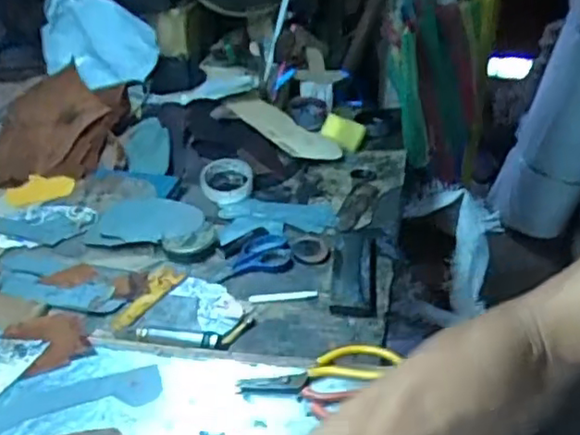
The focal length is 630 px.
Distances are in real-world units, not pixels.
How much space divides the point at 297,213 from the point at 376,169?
178mm

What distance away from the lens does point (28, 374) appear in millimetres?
700

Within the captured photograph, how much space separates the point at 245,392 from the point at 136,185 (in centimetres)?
47.3

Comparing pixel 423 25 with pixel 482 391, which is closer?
pixel 482 391

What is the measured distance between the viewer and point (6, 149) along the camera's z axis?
108.5 cm

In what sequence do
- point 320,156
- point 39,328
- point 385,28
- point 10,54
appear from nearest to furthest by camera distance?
point 39,328
point 320,156
point 385,28
point 10,54

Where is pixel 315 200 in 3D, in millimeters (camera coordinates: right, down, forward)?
(42, -28, 1020)

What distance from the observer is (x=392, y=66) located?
3.719 ft

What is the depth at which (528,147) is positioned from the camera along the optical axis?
206.4cm

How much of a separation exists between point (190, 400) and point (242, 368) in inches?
2.53

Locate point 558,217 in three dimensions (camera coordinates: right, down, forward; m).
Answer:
(0.911, 0.001, 2.109)

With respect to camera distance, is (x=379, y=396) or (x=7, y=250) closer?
(x=379, y=396)

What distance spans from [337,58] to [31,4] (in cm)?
68.1

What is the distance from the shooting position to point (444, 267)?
116.4cm

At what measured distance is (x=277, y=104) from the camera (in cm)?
122.3

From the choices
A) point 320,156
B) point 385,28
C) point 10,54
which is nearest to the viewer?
point 320,156

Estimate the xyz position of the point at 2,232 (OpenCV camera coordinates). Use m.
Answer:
(-0.433, 0.023, 0.950)

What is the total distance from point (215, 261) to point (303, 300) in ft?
0.48

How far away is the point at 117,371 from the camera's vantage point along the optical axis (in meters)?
0.69

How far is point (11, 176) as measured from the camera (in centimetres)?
109.9

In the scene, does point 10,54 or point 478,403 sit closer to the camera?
point 478,403

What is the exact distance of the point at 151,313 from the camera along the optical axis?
0.79m

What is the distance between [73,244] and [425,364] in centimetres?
68.7
